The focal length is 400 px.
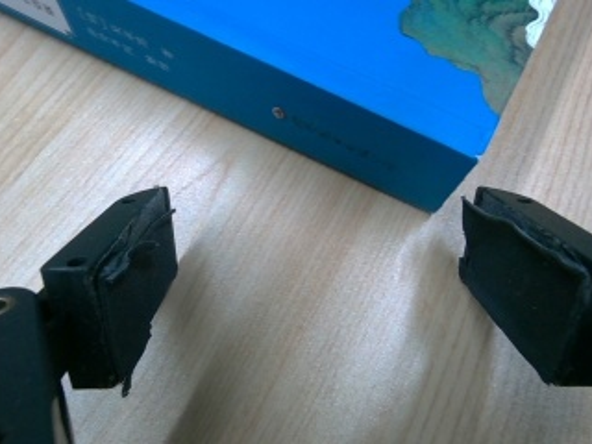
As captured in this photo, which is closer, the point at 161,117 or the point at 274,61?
the point at 274,61

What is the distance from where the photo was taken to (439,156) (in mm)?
88

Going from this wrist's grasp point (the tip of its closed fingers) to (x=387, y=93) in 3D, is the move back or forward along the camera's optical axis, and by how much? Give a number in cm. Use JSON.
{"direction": "back", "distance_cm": 2.0}

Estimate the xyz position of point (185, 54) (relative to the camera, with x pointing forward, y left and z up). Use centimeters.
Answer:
(10.4, 2.9, 4.4)

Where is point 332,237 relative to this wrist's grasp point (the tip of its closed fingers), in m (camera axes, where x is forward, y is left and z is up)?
(-0.001, -0.005, -0.009)

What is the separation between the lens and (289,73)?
9.0 cm

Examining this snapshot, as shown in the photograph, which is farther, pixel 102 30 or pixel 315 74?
pixel 102 30

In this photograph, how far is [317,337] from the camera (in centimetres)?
9.7

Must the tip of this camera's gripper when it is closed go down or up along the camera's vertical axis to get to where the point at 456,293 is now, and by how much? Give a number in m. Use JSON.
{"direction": "down", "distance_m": 0.022}

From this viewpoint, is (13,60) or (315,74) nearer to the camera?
(315,74)

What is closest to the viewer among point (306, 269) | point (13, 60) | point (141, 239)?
point (141, 239)

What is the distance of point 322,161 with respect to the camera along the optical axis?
116mm

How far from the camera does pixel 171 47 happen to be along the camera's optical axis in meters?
0.104

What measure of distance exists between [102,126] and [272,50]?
0.061 metres

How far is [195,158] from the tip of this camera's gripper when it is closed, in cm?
3.7

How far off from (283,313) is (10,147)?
0.095 m

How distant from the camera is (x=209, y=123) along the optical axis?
12.1 centimetres

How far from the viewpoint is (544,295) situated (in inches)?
2.78

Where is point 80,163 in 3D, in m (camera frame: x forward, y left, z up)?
(0.115, 0.062, 0.017)

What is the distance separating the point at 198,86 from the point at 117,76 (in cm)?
3.5

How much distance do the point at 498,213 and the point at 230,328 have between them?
66mm

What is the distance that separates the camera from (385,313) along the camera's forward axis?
0.099 metres

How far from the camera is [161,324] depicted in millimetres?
98

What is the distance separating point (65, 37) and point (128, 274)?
3.89 inches

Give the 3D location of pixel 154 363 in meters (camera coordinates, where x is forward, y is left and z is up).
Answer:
(0.094, 0.033, -0.033)

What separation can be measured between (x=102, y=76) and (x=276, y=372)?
0.106 meters

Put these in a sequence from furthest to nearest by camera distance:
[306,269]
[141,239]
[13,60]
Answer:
1. [13,60]
2. [306,269]
3. [141,239]
